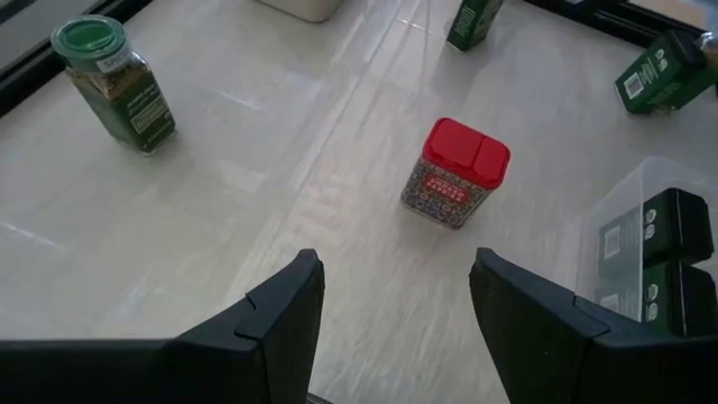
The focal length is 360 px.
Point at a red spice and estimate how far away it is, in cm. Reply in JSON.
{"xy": [454, 174], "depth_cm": 28.6}
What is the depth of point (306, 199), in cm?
33.2
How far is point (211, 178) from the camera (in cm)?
32.8
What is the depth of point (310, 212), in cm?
32.6
